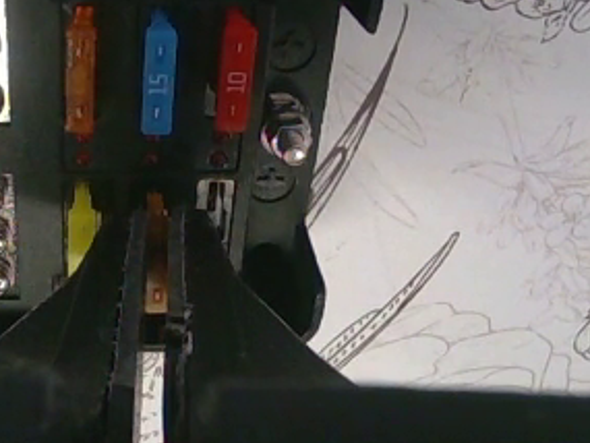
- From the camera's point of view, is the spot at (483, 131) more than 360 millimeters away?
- Nope.
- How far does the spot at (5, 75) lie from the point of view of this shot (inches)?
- Approximately 5.2 inches.
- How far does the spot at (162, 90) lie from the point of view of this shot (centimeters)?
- Approximately 13.3 centimeters.
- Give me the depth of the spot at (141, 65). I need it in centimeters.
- Approximately 13.6 centimeters.
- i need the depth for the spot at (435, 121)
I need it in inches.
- Approximately 7.3 inches.
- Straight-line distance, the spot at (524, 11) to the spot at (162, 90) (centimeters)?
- Approximately 8.4 centimeters.
